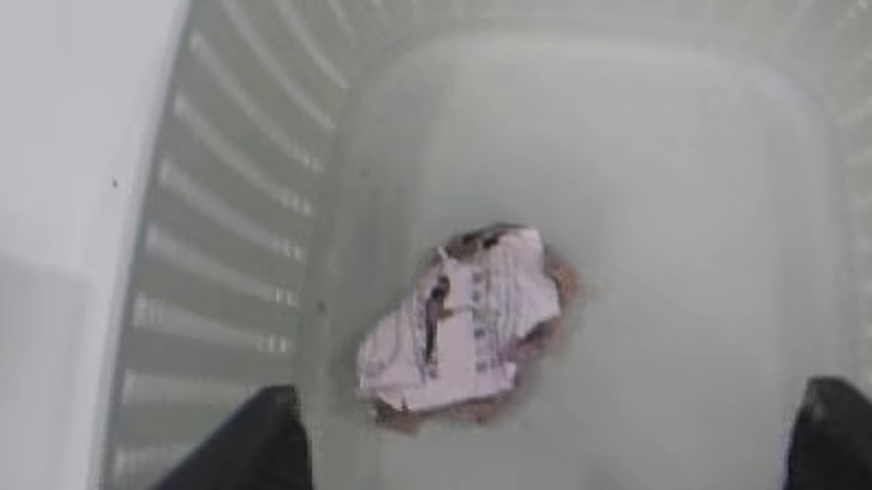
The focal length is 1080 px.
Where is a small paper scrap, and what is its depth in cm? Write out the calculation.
Pixel: (479, 306)
Edges: (400, 409), (542, 238)
Span in the image = sqrt((542 - 400)^2 + (409 - 238)^2) = 222 px
Physical span ≈ 4.7 cm
Depth = focal length * physical span / span in the image = 1080 * 4.7 / 222 = 22.9 cm
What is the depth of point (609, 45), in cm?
26.9
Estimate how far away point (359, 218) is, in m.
0.255
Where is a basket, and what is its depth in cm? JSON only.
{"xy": [783, 80], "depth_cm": 26.9}
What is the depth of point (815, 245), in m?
0.261
